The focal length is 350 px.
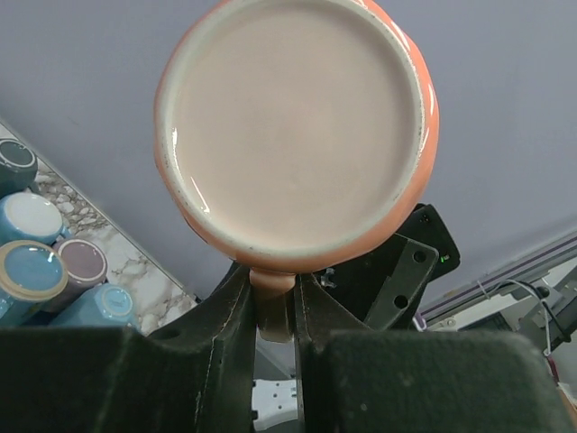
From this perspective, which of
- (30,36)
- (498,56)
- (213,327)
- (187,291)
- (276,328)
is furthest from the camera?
(187,291)

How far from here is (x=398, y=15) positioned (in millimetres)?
548

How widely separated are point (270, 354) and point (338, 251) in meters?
0.87

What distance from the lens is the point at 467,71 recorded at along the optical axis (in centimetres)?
57.4

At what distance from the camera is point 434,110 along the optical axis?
9.1 cm

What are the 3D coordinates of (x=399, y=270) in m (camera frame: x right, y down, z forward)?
(0.070, 0.032, 0.226)

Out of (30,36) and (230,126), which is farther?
(30,36)

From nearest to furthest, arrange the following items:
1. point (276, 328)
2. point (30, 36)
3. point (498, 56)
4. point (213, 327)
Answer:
point (213, 327) → point (276, 328) → point (498, 56) → point (30, 36)

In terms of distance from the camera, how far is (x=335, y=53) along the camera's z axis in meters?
0.09

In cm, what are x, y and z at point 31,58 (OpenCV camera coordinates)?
(-46.5, -29.1, 62.5)

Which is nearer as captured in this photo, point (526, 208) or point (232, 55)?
point (232, 55)

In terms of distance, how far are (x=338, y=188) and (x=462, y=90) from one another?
1.981ft

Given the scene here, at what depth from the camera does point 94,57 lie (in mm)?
617

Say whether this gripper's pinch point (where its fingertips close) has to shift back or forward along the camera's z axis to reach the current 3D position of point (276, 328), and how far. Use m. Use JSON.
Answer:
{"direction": "back", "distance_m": 0.028}

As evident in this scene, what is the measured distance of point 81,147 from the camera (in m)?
0.70

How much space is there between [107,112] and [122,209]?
205mm

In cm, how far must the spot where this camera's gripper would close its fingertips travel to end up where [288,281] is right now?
4.0

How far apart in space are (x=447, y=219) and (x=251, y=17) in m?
0.69

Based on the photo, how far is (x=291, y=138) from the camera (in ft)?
0.31

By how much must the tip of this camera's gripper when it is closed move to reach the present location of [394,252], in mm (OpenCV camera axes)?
(77, 3, 93)

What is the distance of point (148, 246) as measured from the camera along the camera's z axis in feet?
2.60

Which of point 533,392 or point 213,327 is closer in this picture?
point 533,392

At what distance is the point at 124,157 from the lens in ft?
2.30

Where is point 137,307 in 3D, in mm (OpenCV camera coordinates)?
(-287, 161, 658)

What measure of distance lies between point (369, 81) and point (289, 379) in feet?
3.05

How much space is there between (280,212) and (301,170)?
0.041 feet

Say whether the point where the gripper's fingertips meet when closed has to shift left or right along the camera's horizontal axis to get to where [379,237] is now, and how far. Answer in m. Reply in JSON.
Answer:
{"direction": "right", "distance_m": 0.030}
